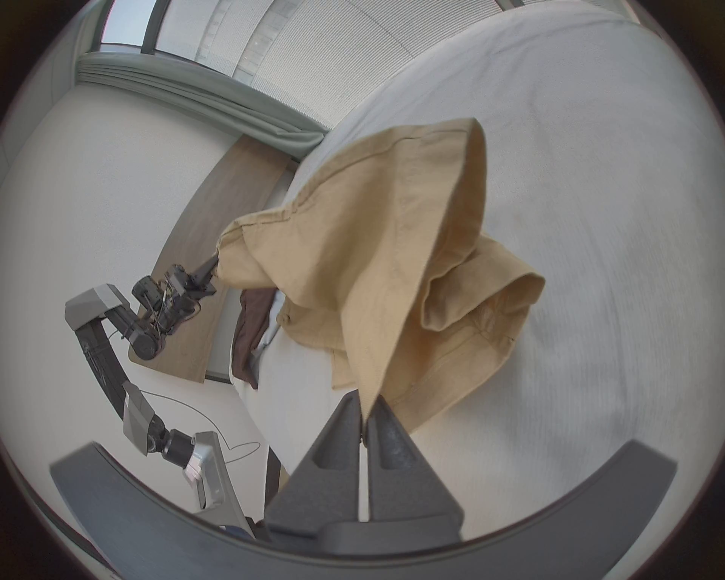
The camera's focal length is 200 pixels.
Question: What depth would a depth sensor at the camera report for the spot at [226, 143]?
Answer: 37.7 inches

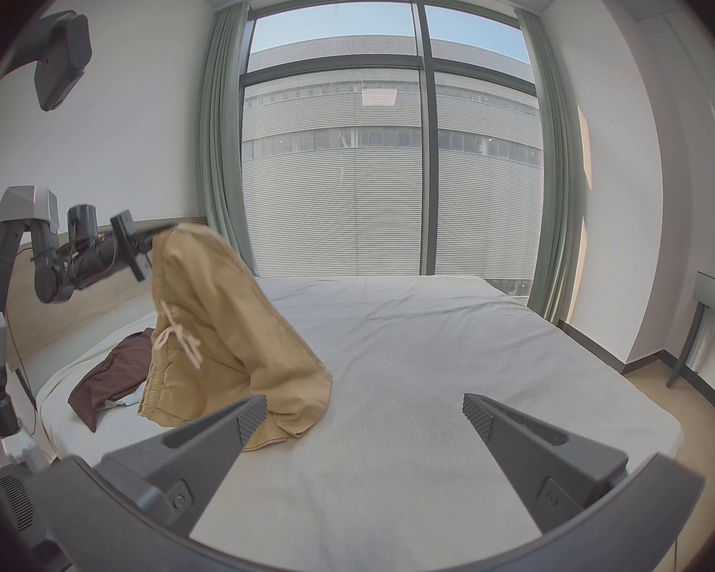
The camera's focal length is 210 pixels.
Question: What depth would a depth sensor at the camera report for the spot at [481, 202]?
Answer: 52.7 inches

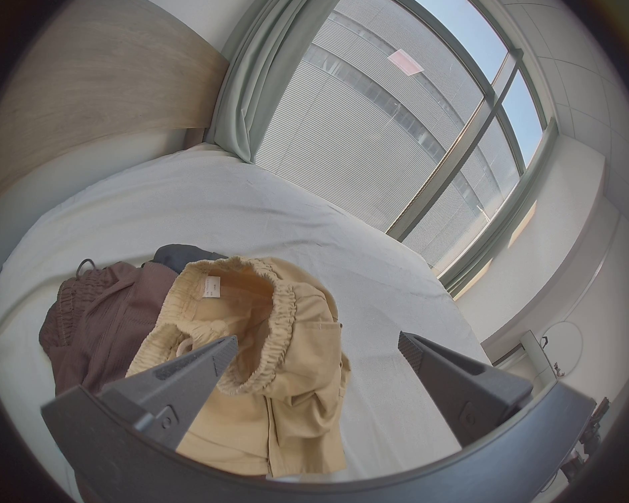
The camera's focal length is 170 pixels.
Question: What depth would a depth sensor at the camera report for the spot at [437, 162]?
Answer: 45.7 inches

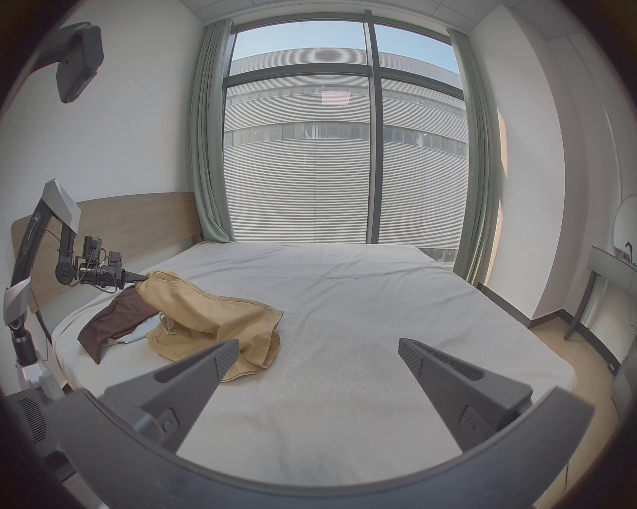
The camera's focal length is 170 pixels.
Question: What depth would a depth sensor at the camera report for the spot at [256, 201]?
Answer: 59.1 inches

